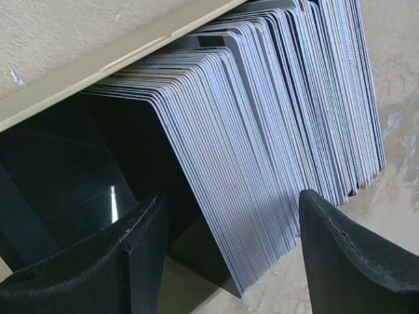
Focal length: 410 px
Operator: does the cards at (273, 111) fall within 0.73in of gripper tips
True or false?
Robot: false
